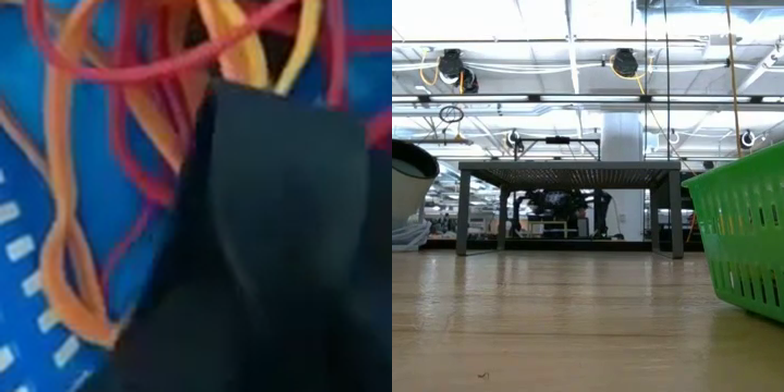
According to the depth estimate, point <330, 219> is 0.094 m from the camera.
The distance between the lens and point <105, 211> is 0.176 m.
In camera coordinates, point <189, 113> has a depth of 0.158 m.
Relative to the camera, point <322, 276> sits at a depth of 0.093 m.
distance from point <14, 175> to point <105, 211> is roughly 0.019 m
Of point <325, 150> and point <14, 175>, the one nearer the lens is point <325, 150>.
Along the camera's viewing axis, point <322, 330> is 0.094 m out.
